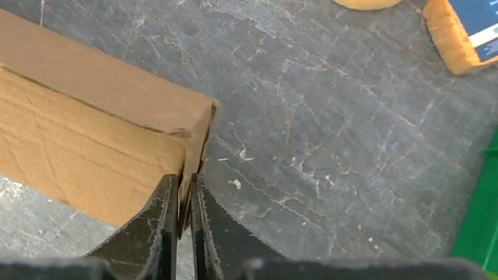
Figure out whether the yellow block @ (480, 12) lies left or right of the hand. right
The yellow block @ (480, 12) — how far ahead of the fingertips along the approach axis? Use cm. approximately 19.4 centimeters
